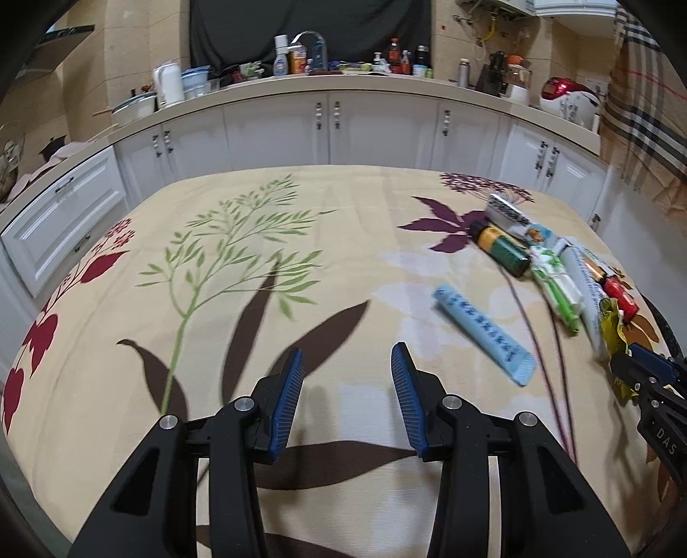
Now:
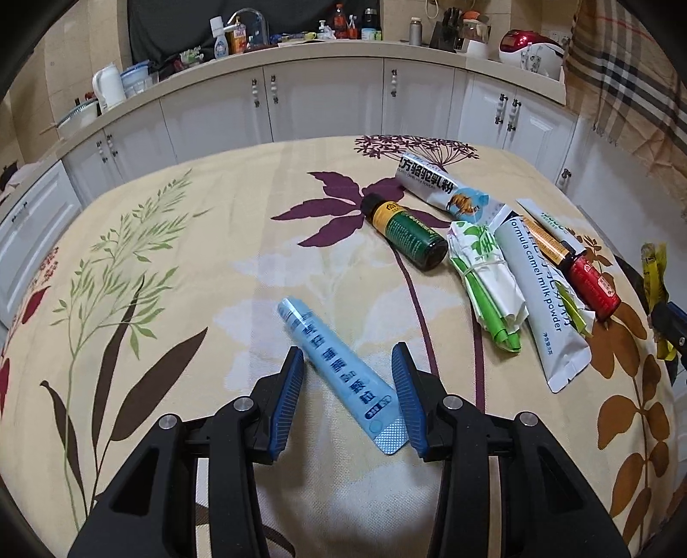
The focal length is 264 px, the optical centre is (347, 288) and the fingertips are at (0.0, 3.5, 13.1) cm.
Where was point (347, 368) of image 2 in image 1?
[494, 328]
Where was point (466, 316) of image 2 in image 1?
[545, 308]
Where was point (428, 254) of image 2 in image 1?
[522, 266]
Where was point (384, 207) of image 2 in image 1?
[488, 230]
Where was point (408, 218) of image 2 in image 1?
[507, 240]
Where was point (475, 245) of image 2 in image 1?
[550, 262]
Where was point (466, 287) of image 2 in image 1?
[544, 289]
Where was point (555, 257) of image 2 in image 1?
[595, 276]
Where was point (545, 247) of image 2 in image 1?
[588, 268]
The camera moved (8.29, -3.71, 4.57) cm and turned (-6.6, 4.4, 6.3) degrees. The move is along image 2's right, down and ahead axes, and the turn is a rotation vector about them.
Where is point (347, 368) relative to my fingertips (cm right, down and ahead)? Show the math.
Match in image 1: (494, 328)
Lens distortion: too large to triangulate
Depth ~ 11.1 cm
Right of the camera = (x - centre x) * depth / focal length = (347 - 347) * 11.1 / 264 = 0.0 cm
Down from the camera = (y - centre y) * depth / focal length = (368 - 288) * 11.1 / 264 = 3.4 cm
Offset = (right, down, depth) - fingertips = (0.0, 3.4, 11.1) - (0.0, 3.5, 13.1) = (0.0, -0.1, -2.0) cm
Would closing now pinch that exact spot? yes
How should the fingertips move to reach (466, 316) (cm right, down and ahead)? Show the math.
Match in image 1: (545, 308)
Lens distortion: significant, but it mostly cancels in the depth
Corrected for the turn = (545, 308) rotated by (6.6, -4.4, -6.3) degrees = (515, 258)
Shift in y = 258 - 316 = -58 px
Pixels from centre = 258 - 288 = -30 px
Depth = (focal length * move down - pixels from centre * move ahead) / shift = (264 * (-3.71) - (-30) * 4.57) / (-58) = (-979.44 - (-137.1)) / (-58) = -842.34 / (-58) = 14.5 cm
Right of the camera ~ 7.1 cm
Down from the camera ~ 1.7 cm
Offset = (right, down, depth) - fingertips = (7.1, 1.7, 14.5) - (0.0, 3.5, 13.1) = (7.1, -1.8, 1.4) cm
Would closing now pinch that exact spot? no
